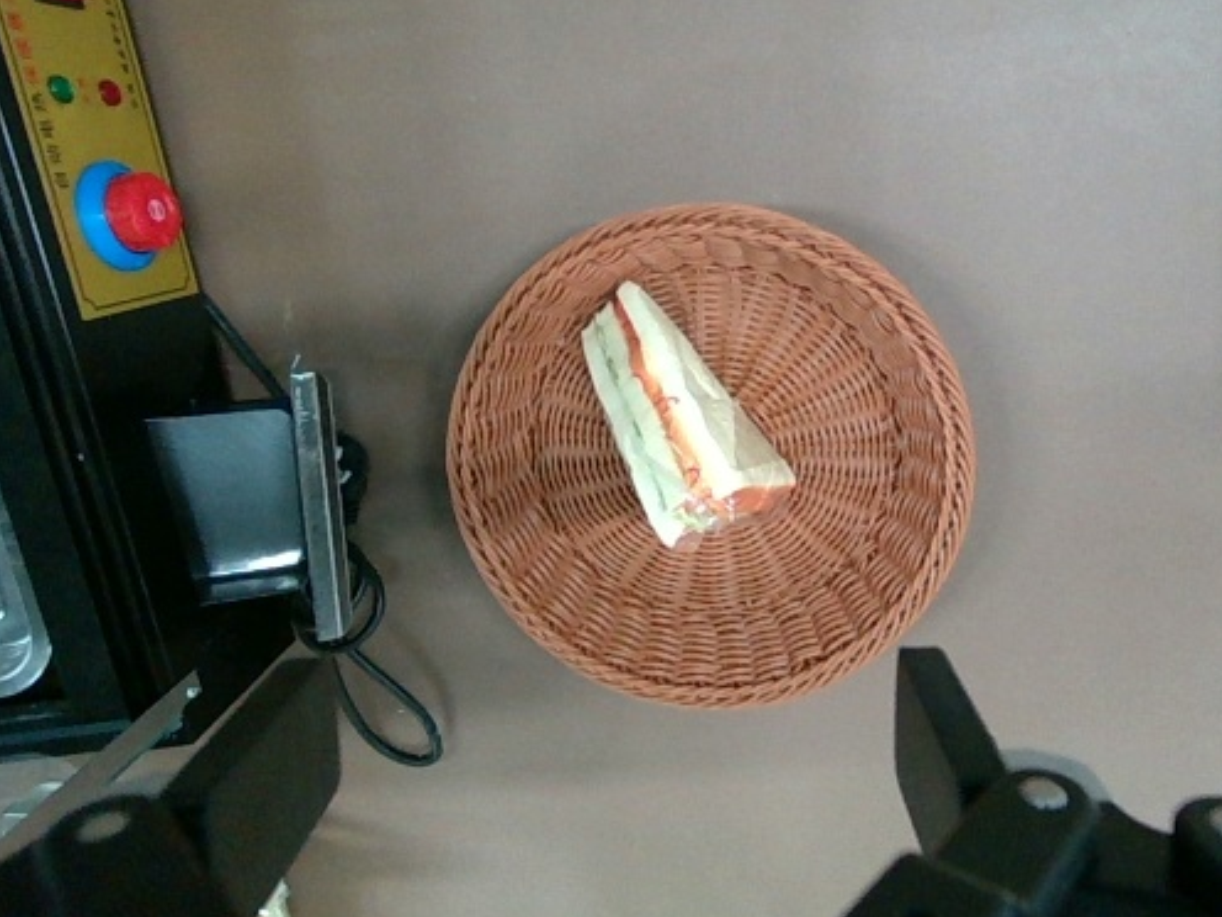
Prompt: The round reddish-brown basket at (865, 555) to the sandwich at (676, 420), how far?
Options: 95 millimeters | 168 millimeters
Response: 168 millimeters

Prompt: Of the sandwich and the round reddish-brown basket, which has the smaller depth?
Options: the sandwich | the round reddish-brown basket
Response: the sandwich

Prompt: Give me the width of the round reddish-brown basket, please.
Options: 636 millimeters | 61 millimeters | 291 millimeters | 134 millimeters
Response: 291 millimeters

